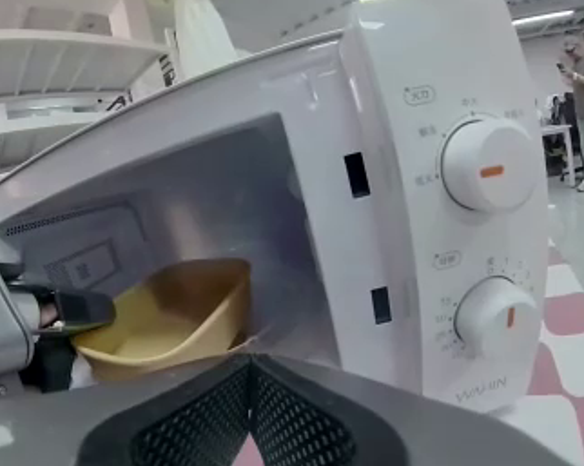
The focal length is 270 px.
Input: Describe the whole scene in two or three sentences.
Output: A white microwave with two round dials stands open, and a yellowish container is inside it, with part of a robot gripper or similar device reaching in from the left. The dark tips of a gripper show at the bottom edge of the view. Behind are white shelves, a pink and white checkered surface, and a bright room with a person at the far right.
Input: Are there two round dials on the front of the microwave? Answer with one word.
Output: Yes
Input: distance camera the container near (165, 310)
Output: 23.9 cm.
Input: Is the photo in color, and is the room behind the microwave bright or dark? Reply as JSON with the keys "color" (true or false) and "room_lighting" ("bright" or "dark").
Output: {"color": true, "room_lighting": "bright"}
